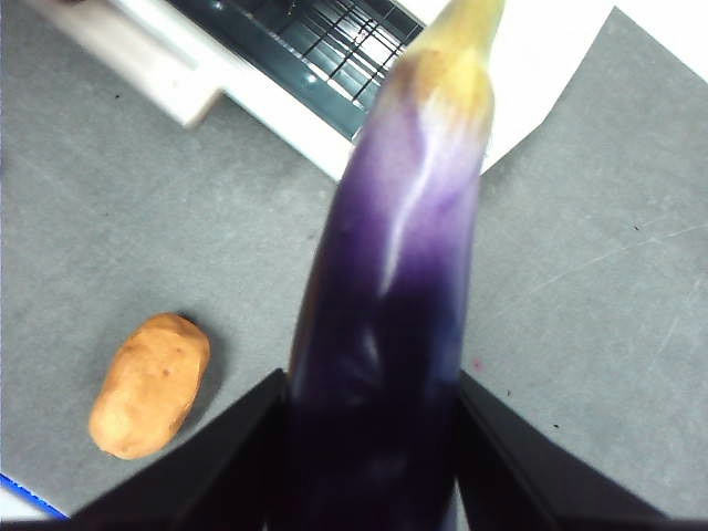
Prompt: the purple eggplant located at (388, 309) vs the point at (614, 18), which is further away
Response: The point at (614, 18)

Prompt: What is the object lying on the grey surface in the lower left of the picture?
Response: An oval, orange-brown, potato-like item

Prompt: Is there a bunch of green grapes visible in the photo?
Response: No

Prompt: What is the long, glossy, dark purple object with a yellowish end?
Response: An eggplant

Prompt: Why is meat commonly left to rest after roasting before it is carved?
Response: Resting helps the meat retain its juices when it is cut.

